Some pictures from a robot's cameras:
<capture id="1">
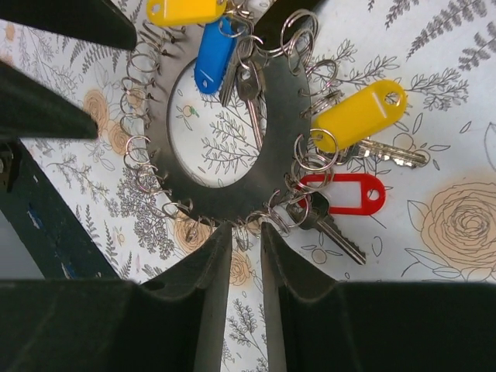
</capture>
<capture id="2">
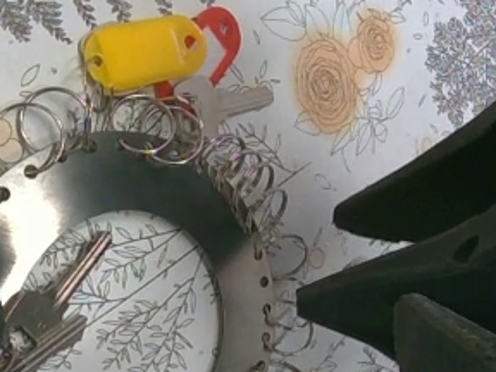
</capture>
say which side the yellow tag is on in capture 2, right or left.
left
